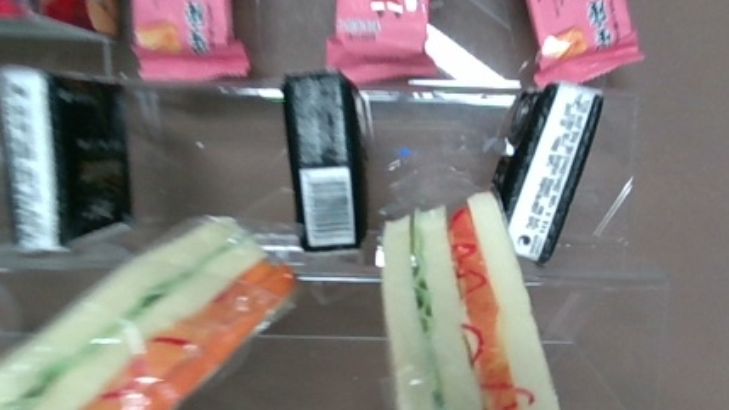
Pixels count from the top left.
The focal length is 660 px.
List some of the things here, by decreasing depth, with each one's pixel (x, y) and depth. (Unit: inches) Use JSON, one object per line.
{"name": "small black box", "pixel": [553, 128], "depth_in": 10.6}
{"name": "small black box", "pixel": [327, 125], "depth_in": 10.6}

